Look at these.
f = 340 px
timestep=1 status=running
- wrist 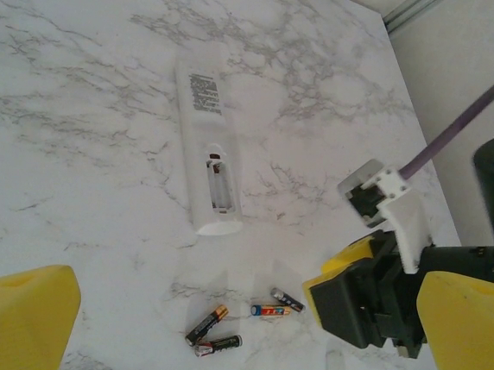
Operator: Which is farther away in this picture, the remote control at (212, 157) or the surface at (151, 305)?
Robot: remote control at (212, 157)
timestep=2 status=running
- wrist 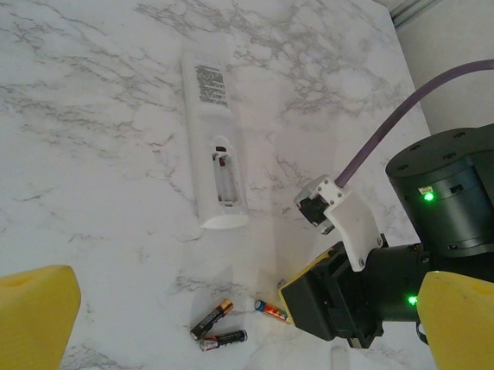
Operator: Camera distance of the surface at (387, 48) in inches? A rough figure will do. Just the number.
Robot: 25
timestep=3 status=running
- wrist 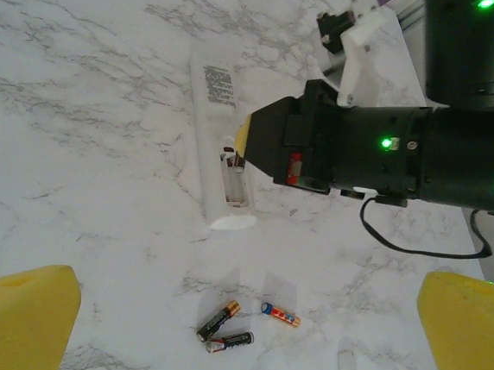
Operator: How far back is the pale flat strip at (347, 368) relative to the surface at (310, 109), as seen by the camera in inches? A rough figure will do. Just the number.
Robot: 6
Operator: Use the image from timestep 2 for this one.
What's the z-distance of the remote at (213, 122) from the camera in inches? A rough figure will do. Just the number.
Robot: 13
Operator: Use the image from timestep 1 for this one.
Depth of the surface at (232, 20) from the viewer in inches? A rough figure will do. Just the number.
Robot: 17
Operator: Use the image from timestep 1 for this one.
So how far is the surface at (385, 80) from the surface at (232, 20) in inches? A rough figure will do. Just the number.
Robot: 14
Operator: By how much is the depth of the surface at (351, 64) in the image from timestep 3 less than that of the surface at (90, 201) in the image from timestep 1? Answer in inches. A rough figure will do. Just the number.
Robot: 2
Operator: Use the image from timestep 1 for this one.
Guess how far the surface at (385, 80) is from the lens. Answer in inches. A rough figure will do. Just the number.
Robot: 25
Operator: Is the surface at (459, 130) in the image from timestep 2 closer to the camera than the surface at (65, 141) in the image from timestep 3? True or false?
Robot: true
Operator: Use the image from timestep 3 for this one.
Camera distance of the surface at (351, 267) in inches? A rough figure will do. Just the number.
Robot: 16
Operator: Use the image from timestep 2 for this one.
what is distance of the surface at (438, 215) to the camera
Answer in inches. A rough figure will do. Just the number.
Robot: 8
